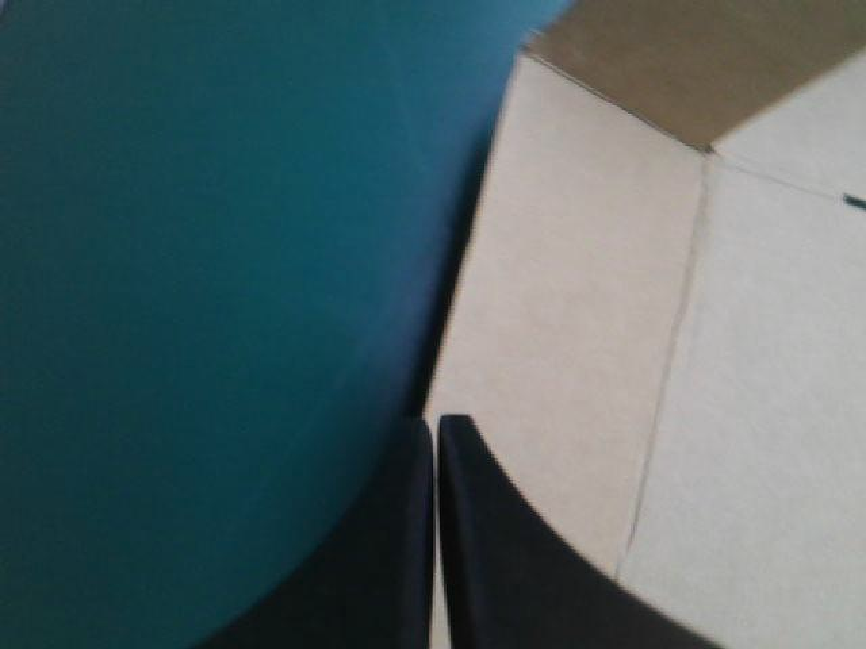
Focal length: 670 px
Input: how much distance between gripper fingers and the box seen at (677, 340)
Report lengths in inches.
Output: around 7.3 inches
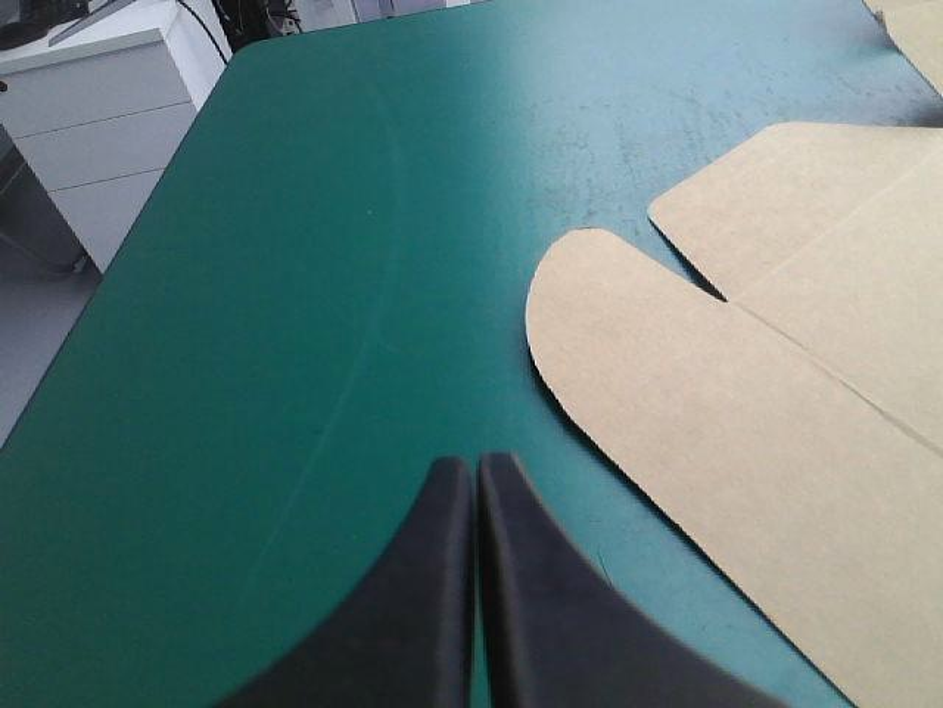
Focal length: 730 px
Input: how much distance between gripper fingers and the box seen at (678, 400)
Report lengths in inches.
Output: around 8.6 inches
